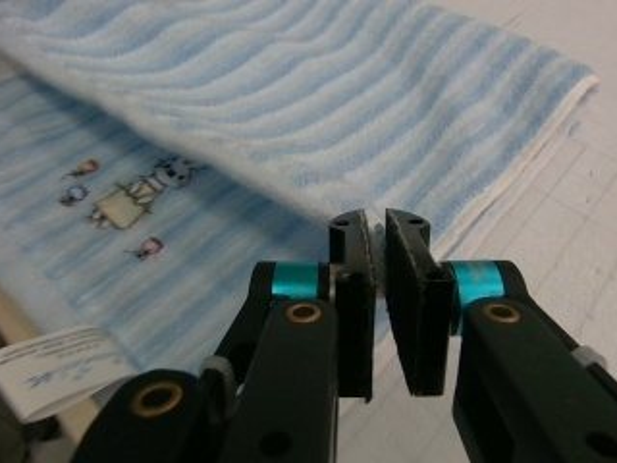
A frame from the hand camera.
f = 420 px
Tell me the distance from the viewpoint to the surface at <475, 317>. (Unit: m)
0.067 metres.
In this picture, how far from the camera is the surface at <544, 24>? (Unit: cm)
28.3 centimetres.
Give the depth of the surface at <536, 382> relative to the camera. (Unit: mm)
52 millimetres.
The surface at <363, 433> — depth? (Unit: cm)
13.4 centimetres.
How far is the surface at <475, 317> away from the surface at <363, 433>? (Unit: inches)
3.3 inches.
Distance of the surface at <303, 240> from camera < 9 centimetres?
No.
